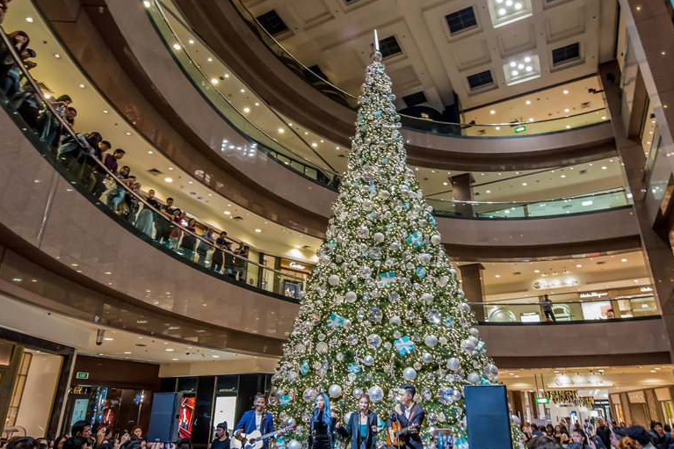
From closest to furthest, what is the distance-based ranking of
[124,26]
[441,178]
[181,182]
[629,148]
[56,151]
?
[56,151] → [124,26] → [181,182] → [629,148] → [441,178]

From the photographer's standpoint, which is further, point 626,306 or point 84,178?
point 626,306

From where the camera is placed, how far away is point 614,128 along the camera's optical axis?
701 inches

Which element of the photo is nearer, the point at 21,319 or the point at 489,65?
the point at 21,319

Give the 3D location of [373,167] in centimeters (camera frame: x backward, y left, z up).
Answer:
(-881, -70, 107)

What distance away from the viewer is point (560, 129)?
767 inches

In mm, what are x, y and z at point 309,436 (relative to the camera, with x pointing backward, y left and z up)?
(-6974, 393, -3158)

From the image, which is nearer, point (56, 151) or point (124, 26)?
point (56, 151)

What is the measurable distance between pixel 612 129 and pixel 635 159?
6.55 ft

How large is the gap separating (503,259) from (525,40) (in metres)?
9.09

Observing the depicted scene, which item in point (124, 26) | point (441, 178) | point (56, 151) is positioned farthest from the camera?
point (441, 178)

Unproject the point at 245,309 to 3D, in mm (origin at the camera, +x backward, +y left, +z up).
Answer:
(-11961, 2272, -2152)

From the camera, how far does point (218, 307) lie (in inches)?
441

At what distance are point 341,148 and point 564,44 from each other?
10.2 meters

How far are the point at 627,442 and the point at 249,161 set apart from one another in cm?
1115

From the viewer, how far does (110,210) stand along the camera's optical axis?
846 centimetres

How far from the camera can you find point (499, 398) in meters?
3.21

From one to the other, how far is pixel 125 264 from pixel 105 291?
22.0 inches

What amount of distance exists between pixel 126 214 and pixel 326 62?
44.0 feet

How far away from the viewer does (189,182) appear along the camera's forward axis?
519 inches

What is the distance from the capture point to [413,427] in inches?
197

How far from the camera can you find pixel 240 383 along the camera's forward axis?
46.4 feet

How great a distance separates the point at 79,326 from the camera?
10187 millimetres
